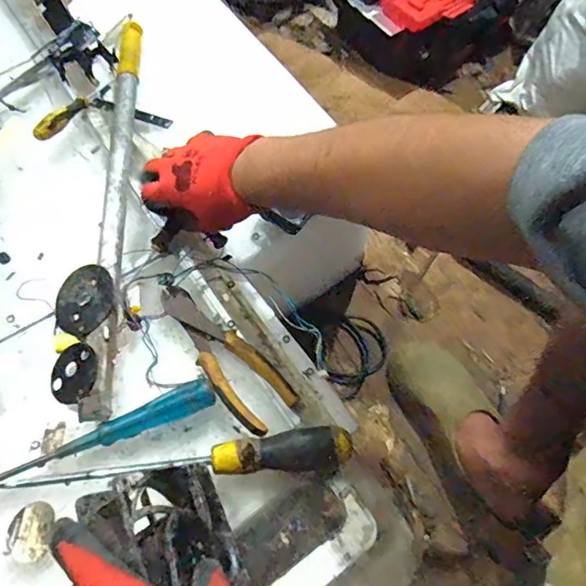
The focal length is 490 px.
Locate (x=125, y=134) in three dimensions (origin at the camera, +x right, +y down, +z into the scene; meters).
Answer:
(-0.201, -0.191, 0.566)

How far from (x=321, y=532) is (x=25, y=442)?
0.274 m

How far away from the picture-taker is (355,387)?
0.774 metres

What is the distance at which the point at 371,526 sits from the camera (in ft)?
1.412

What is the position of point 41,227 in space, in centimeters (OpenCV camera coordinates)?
(-28.4, -7.4, 53.1)

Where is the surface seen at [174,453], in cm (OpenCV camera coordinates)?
(-10.8, 14.4, 43.9)

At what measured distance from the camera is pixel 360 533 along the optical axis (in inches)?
16.80

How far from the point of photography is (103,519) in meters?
0.324

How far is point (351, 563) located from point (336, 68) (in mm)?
1006

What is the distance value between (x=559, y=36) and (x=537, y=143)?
3.055 feet

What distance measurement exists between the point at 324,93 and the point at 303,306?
538mm

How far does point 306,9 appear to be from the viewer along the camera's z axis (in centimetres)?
117.7

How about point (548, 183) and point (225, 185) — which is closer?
point (548, 183)

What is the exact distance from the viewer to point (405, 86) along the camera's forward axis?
3.510 feet

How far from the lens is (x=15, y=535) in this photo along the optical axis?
39.8 cm

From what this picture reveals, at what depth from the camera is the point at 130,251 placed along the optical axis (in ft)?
1.752

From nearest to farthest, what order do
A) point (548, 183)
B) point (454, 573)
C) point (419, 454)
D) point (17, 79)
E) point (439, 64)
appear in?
point (548, 183), point (17, 79), point (454, 573), point (419, 454), point (439, 64)

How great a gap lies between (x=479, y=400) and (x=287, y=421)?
1.255 feet

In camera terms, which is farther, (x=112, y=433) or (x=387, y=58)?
(x=387, y=58)

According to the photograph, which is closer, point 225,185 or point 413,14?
point 225,185

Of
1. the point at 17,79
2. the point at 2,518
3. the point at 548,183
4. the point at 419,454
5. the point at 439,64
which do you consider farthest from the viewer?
the point at 439,64

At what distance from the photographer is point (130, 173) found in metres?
0.560

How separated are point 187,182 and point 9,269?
0.229m
